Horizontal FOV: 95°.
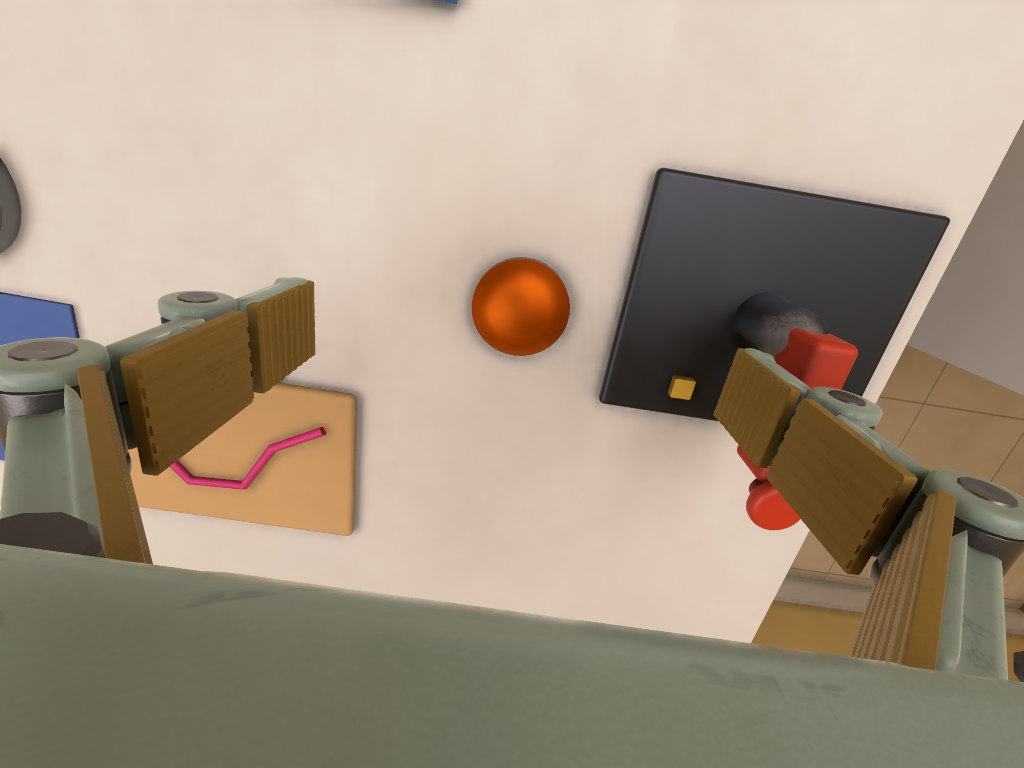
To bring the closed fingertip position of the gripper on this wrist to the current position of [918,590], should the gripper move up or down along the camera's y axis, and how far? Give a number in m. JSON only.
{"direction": "down", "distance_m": 0.048}

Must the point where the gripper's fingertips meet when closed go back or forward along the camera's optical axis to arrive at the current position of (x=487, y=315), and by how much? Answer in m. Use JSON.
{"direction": "forward", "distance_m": 0.051}

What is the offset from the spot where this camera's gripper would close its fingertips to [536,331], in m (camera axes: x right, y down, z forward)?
(0.009, -0.014, 0.053)

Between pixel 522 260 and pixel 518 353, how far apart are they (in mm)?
51

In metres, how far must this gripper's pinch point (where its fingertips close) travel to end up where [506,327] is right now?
0.056

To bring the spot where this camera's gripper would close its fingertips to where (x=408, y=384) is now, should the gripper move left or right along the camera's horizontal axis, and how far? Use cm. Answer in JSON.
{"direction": "left", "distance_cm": 6.8}

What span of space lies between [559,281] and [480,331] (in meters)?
0.051

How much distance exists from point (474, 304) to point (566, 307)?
50mm

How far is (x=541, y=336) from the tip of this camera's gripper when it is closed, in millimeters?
57

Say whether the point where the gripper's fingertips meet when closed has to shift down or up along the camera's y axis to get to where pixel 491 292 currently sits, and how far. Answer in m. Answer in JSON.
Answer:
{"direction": "up", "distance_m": 0.034}

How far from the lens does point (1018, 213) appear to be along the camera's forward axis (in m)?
0.503

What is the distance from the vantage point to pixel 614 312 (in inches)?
10.38

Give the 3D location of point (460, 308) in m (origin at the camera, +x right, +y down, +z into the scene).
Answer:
(-0.029, -0.043, 0.265)

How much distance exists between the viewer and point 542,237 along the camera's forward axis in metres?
0.249

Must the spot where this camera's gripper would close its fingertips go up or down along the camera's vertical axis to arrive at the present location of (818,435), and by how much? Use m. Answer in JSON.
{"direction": "down", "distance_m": 0.030}

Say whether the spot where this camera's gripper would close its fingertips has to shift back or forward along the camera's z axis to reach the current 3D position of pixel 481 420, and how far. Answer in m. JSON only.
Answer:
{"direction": "forward", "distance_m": 0.094}

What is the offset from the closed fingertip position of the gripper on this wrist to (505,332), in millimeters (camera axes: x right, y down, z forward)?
(-8, -14, 54)

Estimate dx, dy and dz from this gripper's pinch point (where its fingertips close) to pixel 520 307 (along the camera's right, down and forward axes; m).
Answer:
(0.000, -0.026, 0.048)

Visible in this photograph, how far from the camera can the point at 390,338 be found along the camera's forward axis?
274 millimetres

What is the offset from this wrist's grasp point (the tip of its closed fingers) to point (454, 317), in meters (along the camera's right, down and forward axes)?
(-0.038, -0.024, 0.068)
